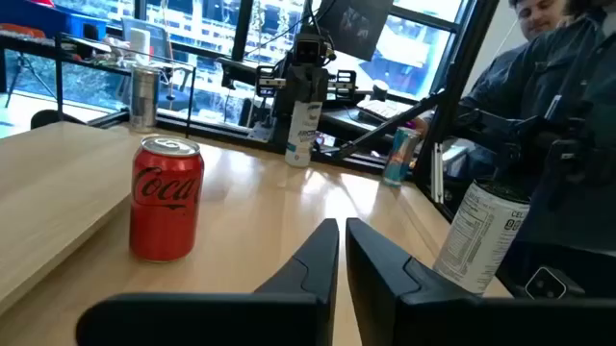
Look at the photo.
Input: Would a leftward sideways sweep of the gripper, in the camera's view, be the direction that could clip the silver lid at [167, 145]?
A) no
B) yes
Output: B) yes
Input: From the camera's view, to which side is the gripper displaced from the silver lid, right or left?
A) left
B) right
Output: B) right
